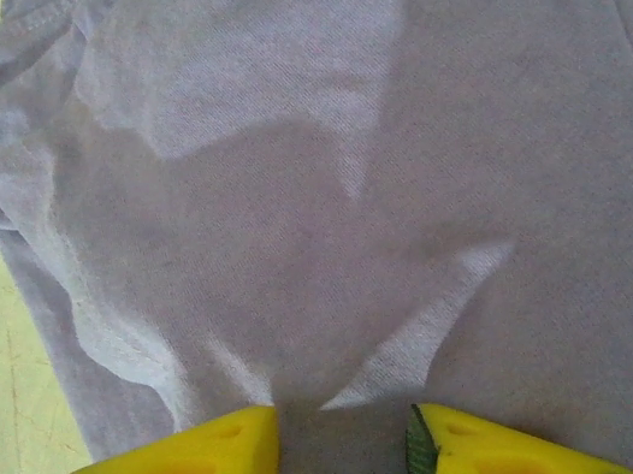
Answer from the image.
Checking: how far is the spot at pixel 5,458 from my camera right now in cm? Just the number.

17

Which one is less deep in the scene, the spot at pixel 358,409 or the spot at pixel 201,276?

spot at pixel 358,409

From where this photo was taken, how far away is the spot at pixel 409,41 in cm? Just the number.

10

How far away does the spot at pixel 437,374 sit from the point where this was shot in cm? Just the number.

9

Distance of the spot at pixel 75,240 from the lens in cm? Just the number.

14

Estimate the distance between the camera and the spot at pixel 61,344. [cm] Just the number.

15

